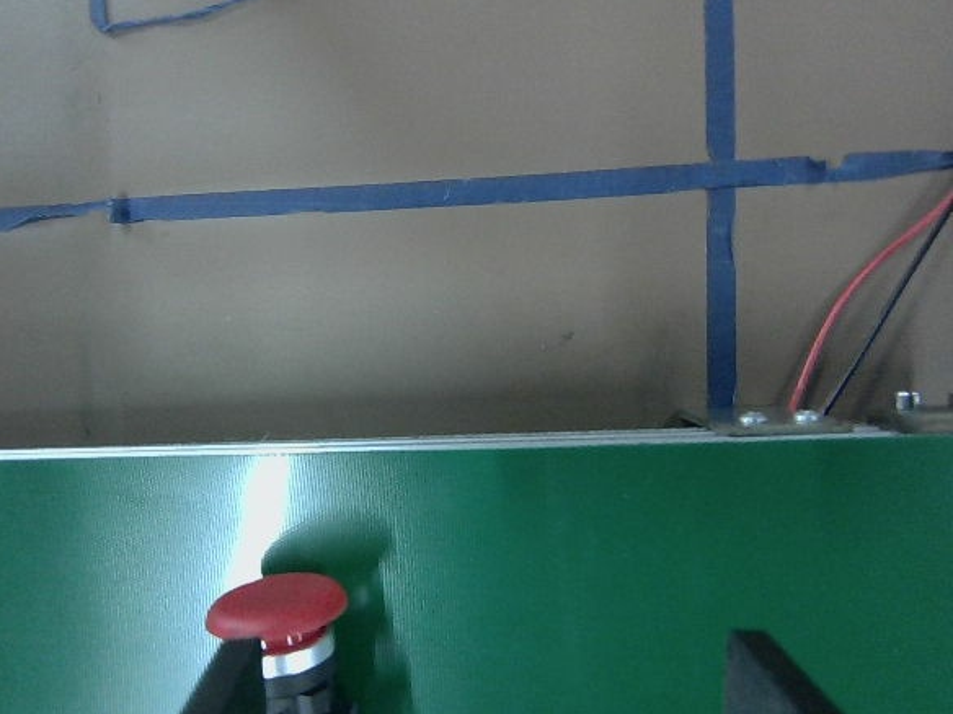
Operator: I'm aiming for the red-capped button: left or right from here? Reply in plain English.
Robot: That's left.
